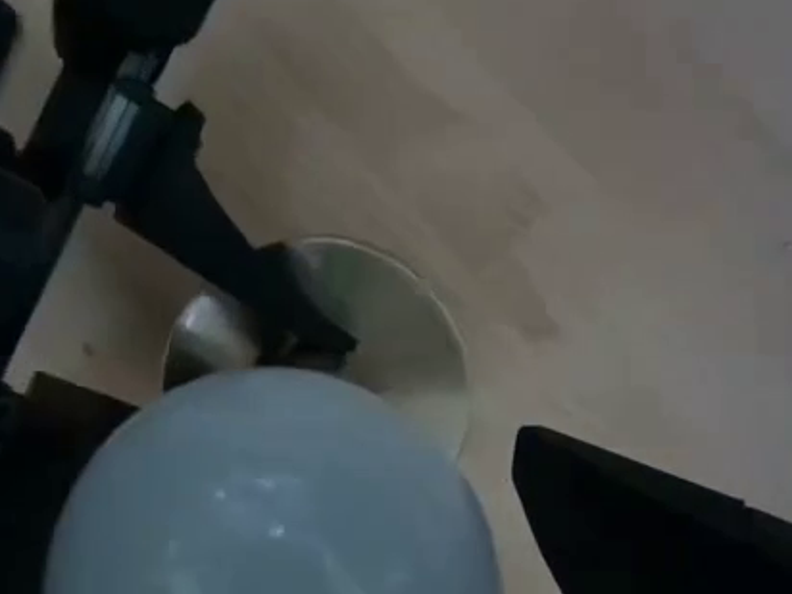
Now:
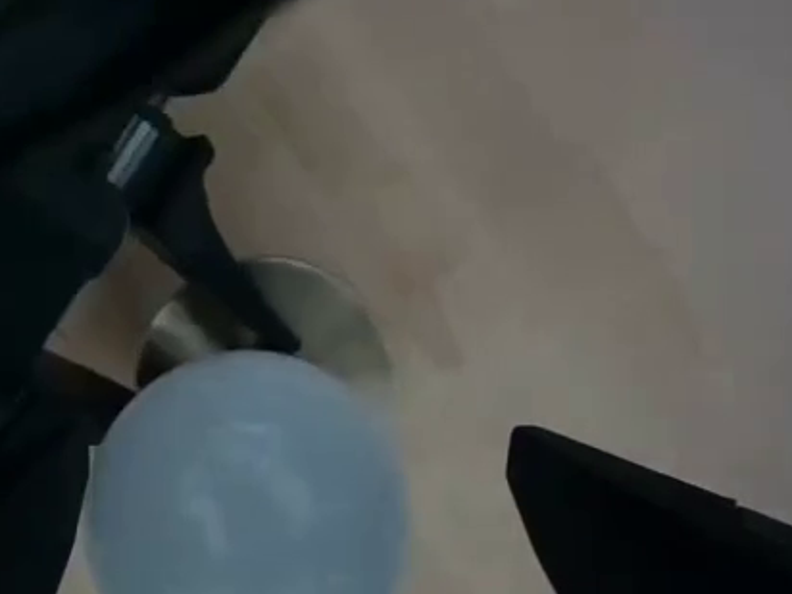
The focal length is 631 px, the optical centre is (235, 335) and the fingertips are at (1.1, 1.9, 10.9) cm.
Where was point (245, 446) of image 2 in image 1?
[263, 502]
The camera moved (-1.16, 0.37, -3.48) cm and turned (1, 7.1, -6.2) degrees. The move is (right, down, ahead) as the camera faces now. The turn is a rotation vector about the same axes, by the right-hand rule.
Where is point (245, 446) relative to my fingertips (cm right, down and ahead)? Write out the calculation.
Match in image 1: (263, 502)
Lens distortion: small
With the camera's turn undone = (263, 502) rotated by (-1, -7.1, 6.2) degrees = (166, 512)
Parallax in x = 166 − 245 = -79 px
Pixels from centre = 166 − 235 = -69 px
Depth = (focal length × move right − pixels from centre × move ahead) ÷ parallax = (631 × (-1.16) − (-69) × (-3.48)) ÷ (-79) = (-731.96 − 240.12) ÷ (-79) = -972.08 ÷ (-79) = 12.3 cm
Right of the camera = (x − centre x) × depth ÷ focal length = (245 − 235) × 12.3 ÷ 631 = 0.2 cm
Down from the camera = (y − centre y) × depth ÷ focal length = (446 − 335) × 12.3 ÷ 631 = 2.2 cm
From the fingertips = (right, down, depth) − fingertips = (0.2, 2.2, 12.3) − (1.1, 1.9, 10.9) = (-0.9, 0.3, 1.4) cm
Between the fingers? maybe
